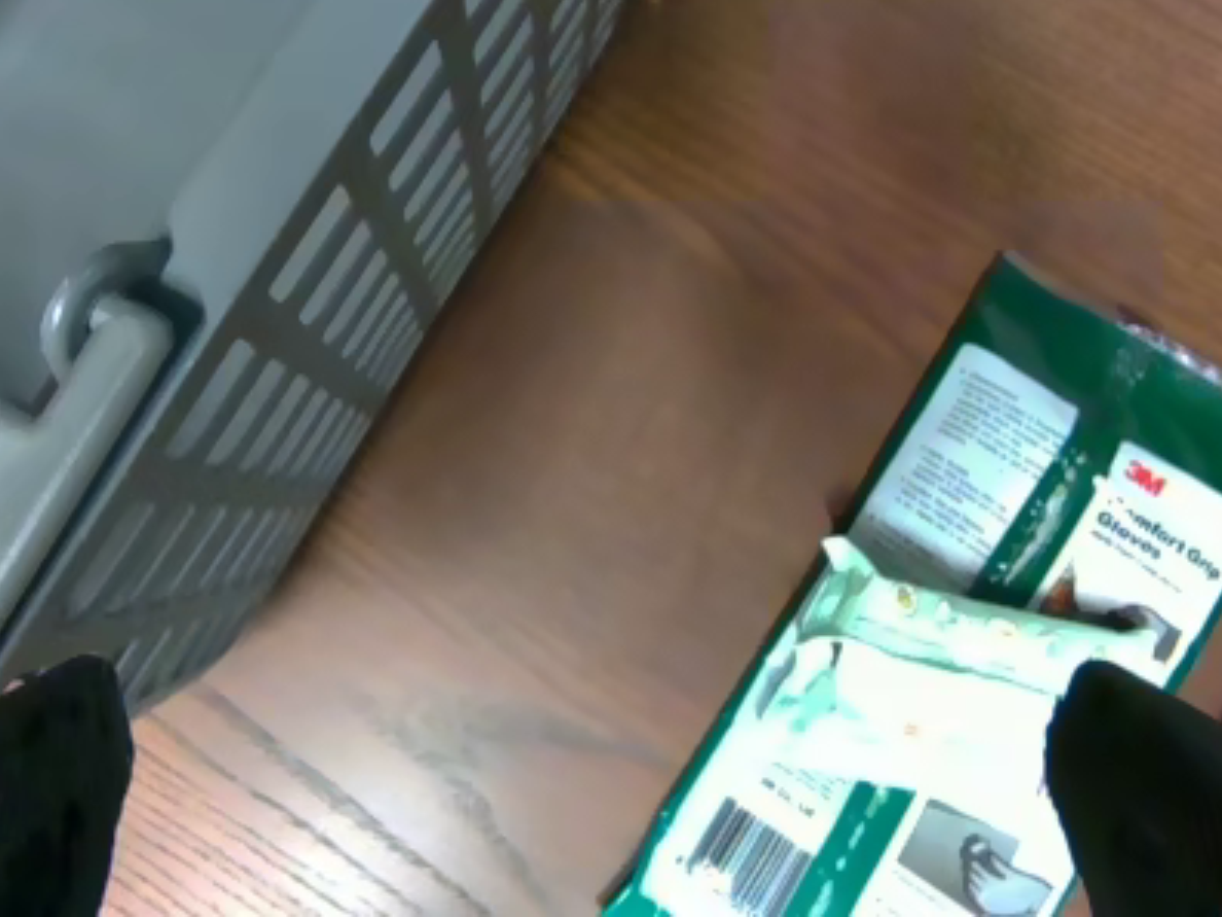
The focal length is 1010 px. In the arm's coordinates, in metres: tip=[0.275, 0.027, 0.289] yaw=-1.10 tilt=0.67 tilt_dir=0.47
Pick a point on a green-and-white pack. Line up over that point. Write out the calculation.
Green-and-white pack: at (1035, 575)
Going straight down, the gripper lands at: (572, 618)
Error right in the picture ≈ 0.174 m
Error up in the picture ≈ 0.017 m
Picture right, in the arm's axes = (cos(yaw), sin(yaw)) = (cos(-1.10), sin(-1.10)) = (0.454, -0.891)
Picture up, in the arm's axes = (-sin(yaw), cos(yaw)) = (0.891, 0.454)
Move = error right × picture right + error up × picture up = 0.174 × (0.454, -0.891) + 0.017 × (0.891, 0.454) = (0.094, -0.147) m
Goal = tip + move = (0.275, 0.027) + (0.094, -0.147) = (0.369, -0.120) m
Distance to move = √(0.094² + (-0.147)²) = 0.174 m
Lined up to begin with (within 0.02 m)? 0.174 ≥ 0.02, so no
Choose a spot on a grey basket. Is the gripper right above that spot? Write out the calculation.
Grey basket: at (202, 208)
Going straight down, the gripper lands at: (572, 618)
Error right in the picture ≈ -0.052 m
Error up in the picture ≈ 0.063 m
Picture right, in the arm's axes = (cos(yaw), sin(yaw)) = (cos(-1.10), sin(-1.10)) = (0.454, -0.891)
Picture up, in the arm's axes = (-sin(yaw), cos(yaw)) = (0.891, 0.454)
Move = error right × picture right + error up × picture up = -0.052 × (0.454, -0.891) + 0.063 × (0.891, 0.454) = (0.033, 0.075) m
Goal = tip + move = (0.275, 0.027) + (0.033, 0.075) = (0.308, 0.102) m
Distance to move = √(0.033² + 0.075²) = 0.082 m
Lined up (within 0.02 m)? 0.082 ≥ 0.02, so no
